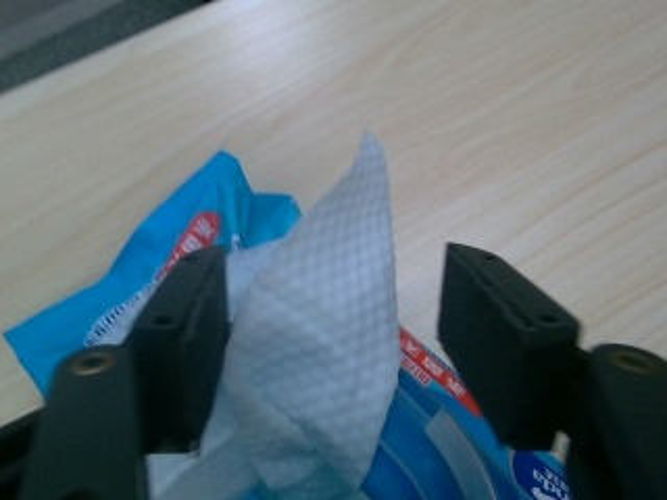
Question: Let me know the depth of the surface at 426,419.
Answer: Around 0.146 m

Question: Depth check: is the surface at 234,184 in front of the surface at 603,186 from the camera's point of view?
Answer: Yes

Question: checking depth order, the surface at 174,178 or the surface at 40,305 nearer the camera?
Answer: The surface at 40,305

